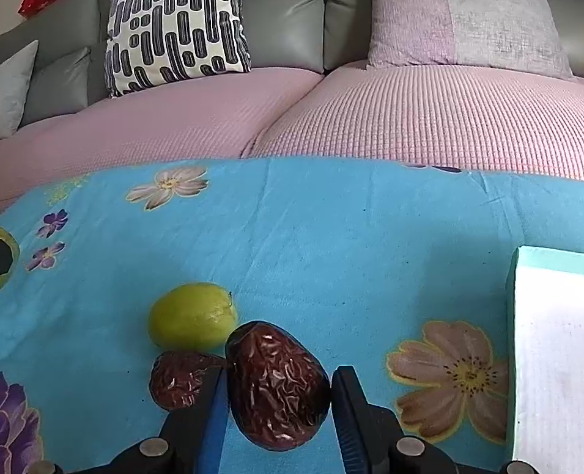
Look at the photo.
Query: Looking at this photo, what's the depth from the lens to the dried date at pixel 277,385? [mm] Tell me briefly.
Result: I'd estimate 106 millimeters.
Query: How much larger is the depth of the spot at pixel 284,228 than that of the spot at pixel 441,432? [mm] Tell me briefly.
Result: 133 millimeters behind.
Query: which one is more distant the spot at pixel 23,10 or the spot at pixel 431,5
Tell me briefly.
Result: The spot at pixel 23,10, I'd say.
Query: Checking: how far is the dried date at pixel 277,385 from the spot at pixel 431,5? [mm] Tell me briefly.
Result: Estimated: 719 millimeters.
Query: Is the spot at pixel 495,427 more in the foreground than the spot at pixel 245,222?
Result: Yes
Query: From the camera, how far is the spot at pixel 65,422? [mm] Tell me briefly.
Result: Approximately 160 millimeters.
